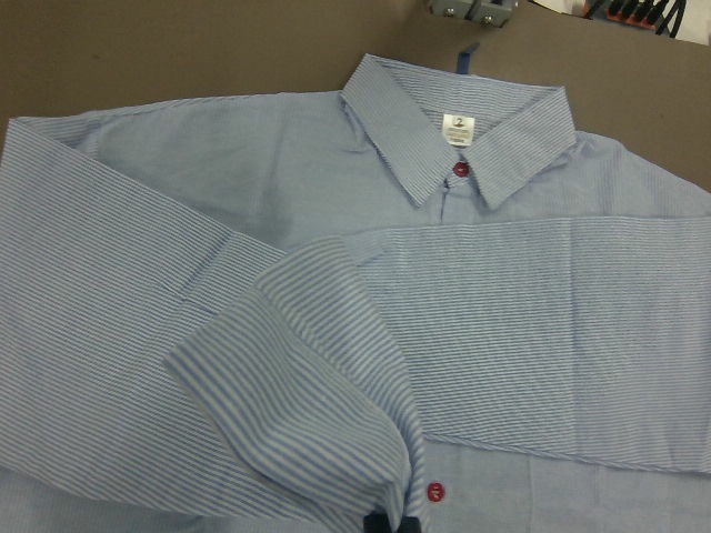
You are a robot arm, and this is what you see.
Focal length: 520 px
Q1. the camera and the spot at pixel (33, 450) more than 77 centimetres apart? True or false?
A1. False.

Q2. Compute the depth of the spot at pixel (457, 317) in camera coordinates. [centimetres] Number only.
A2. 38.2

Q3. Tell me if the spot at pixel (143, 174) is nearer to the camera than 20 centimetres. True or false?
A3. False.

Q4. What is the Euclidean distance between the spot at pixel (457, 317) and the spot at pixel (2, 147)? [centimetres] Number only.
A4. 34.2

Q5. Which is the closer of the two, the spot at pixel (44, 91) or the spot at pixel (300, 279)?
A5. spot at pixel (300, 279)

